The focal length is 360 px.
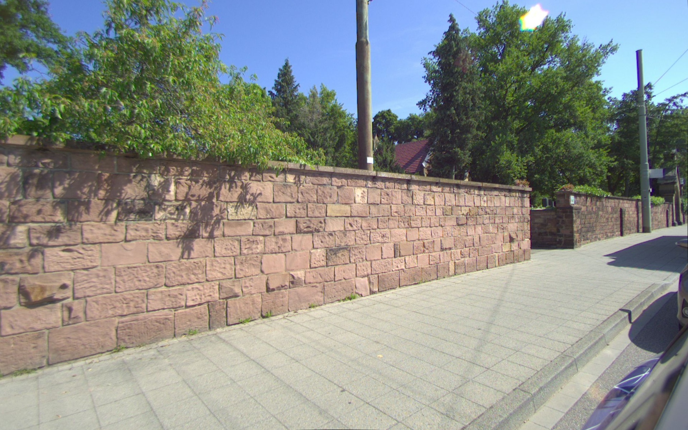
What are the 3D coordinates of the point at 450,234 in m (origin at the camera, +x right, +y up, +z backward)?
(2.29, -0.46, -7.31)

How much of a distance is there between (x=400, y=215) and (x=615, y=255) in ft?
28.4

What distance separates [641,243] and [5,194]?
1817 centimetres

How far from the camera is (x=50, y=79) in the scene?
10.2ft

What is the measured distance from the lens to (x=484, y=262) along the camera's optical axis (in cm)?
817

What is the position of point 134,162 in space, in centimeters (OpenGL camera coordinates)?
(-208, 47, -361)

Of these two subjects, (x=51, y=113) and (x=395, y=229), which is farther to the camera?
(x=395, y=229)

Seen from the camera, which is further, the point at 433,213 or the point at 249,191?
the point at 433,213

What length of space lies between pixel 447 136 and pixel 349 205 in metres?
14.5

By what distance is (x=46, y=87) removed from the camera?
10.5 feet

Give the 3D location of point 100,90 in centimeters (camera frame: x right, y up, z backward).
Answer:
(-211, 102, -315)

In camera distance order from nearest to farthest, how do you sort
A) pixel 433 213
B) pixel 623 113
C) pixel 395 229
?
pixel 395 229
pixel 433 213
pixel 623 113

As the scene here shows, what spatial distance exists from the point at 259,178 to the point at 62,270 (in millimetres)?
2172

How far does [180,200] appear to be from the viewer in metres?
3.89

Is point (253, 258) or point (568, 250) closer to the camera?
point (253, 258)

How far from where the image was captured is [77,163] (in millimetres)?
3291

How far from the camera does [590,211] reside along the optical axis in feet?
48.1

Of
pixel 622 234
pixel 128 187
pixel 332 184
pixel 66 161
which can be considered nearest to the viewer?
pixel 66 161

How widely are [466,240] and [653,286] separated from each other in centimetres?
316

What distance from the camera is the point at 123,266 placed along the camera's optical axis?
351cm

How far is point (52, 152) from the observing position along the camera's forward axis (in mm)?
3166

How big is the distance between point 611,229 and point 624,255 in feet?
22.7

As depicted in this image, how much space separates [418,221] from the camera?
661cm
